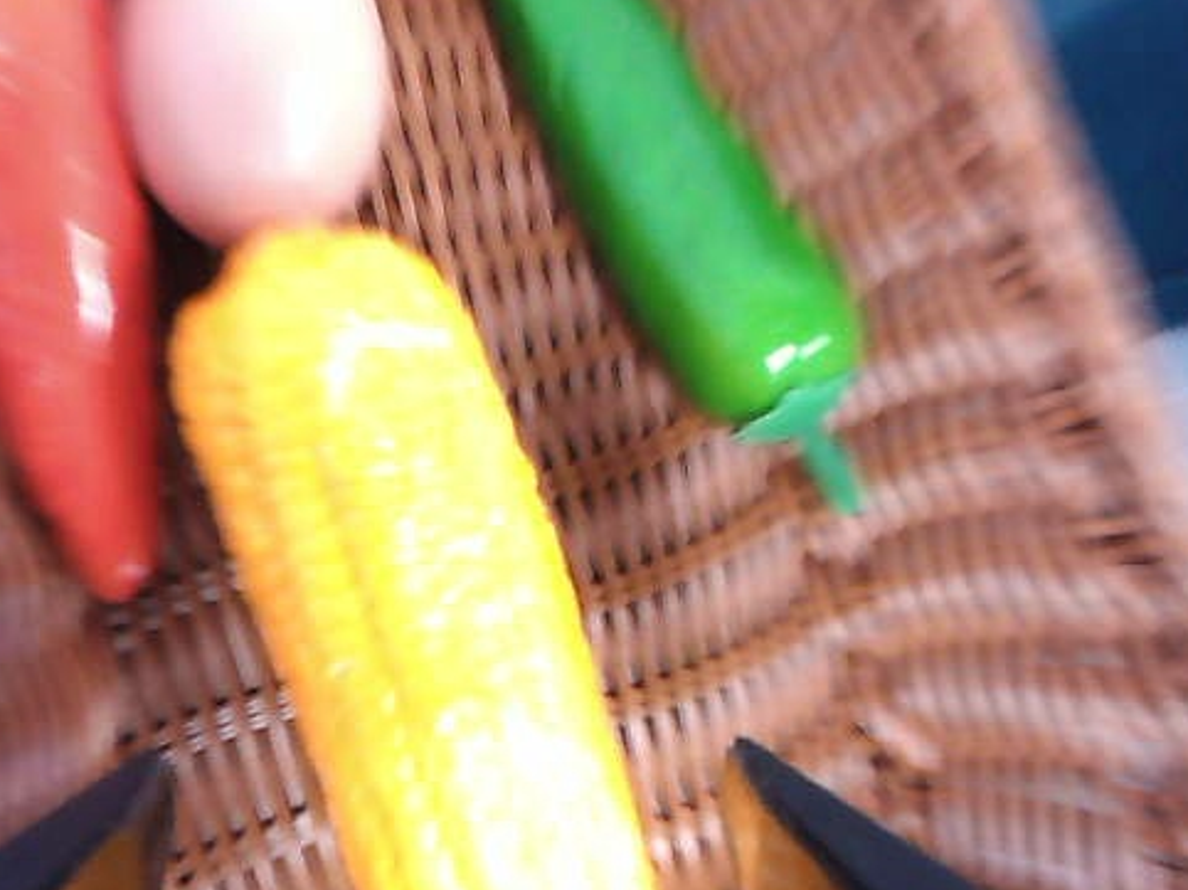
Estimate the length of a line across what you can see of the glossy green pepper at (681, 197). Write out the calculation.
True size ~ 3.2 cm
Endpoints: (596, 254), (754, 149)
Apparent size = sqrt((754 - 596)**2 + (254 - 149)**2) = 190 px
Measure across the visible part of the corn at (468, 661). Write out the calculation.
True size ~ 4.3 cm
Endpoints: (302, 724), (579, 620)
Apparent size = sqrt((579 - 302)**2 + (724 - 620)**2) = 296 px
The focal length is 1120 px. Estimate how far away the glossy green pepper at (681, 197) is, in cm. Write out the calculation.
Depth = focal length * true size / apparent size = 1120 * 3.2 / 190 = 18.9 cm
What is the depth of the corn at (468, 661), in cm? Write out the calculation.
Depth = focal length * true size / apparent size = 1120 * 4.3 / 296 = 16.3 cm
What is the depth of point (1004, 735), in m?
0.19
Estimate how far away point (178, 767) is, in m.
0.19
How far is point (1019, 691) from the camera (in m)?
0.19
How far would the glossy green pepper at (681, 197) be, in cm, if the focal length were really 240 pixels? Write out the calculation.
Depth = focal length * true size / apparent size = 240 * 3.2 / 190 = 4.0 cm
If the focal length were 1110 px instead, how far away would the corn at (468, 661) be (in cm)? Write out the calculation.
Depth = focal length * true size / apparent size = 1110 * 4.3 / 296 = 16.1 cm
